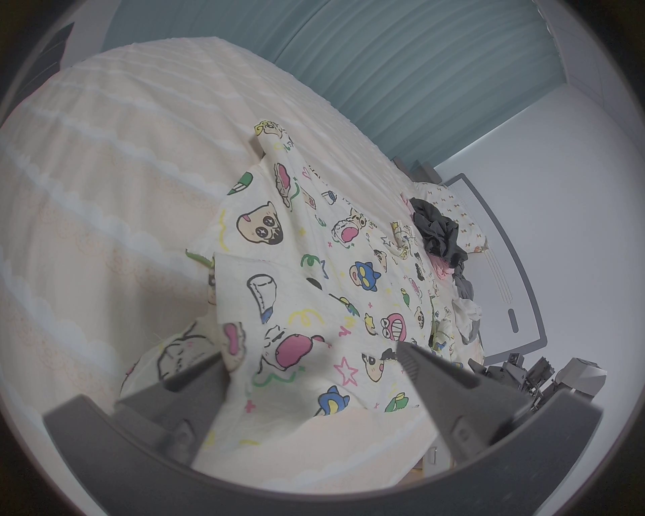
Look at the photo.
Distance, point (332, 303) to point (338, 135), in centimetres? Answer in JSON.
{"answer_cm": 59.5}
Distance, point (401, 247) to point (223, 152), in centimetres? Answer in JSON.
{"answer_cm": 35.7}
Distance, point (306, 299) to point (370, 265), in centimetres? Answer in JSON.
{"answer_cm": 13.8}
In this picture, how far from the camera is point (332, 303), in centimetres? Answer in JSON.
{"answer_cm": 14.9}
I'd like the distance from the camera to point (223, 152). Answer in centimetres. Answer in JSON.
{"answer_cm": 16.3}
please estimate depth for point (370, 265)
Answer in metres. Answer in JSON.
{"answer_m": 0.242}
